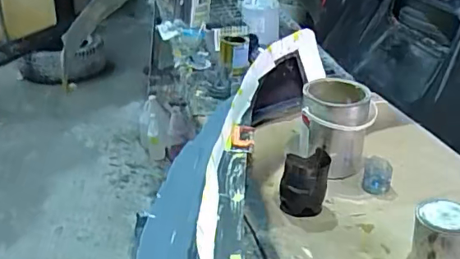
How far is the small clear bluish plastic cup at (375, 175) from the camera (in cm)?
115.9
